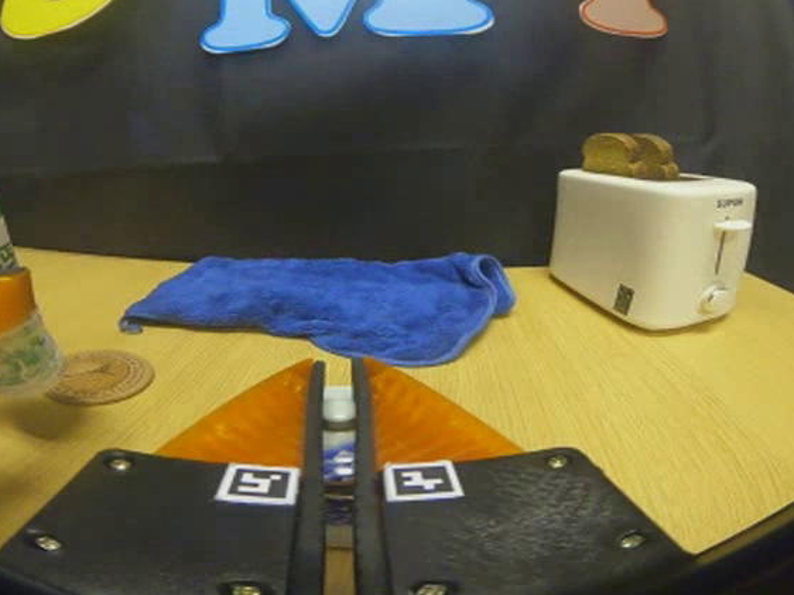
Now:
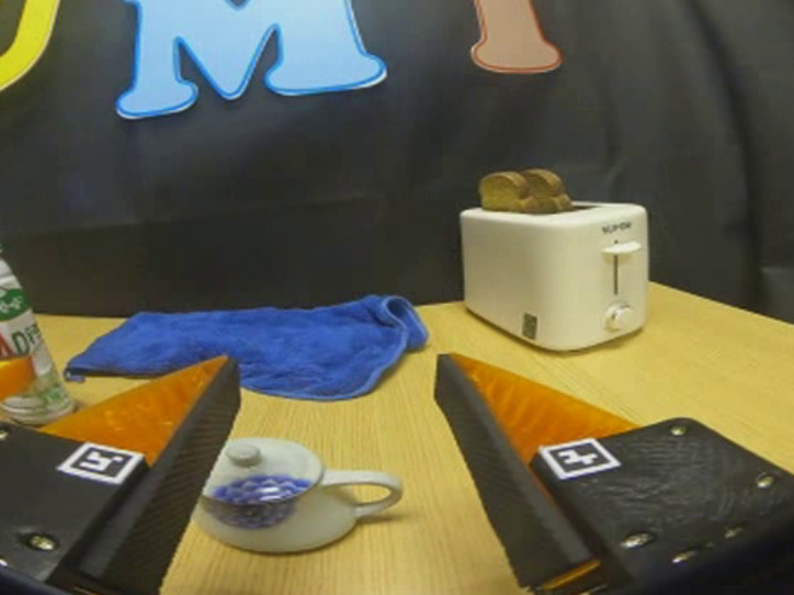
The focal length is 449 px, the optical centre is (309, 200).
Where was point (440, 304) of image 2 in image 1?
[526, 269]
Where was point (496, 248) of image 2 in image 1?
[595, 213]
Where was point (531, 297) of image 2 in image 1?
[631, 269]
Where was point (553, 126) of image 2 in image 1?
[653, 95]
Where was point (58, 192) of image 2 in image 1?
[133, 129]
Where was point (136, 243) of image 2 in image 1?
[212, 184]
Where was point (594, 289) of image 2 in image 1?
[697, 265]
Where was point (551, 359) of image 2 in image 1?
[640, 338]
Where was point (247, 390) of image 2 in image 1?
[323, 351]
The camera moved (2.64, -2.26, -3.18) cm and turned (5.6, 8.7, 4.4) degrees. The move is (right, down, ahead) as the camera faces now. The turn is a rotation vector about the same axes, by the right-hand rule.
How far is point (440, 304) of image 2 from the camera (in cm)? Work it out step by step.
Match in image 1: (526, 269)
Lens distortion: too large to triangulate
Estimated depth: about 60.4 cm
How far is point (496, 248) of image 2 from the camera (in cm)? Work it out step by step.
Match in image 1: (595, 213)
Lens distortion: too large to triangulate
Estimated depth: about 44.9 cm
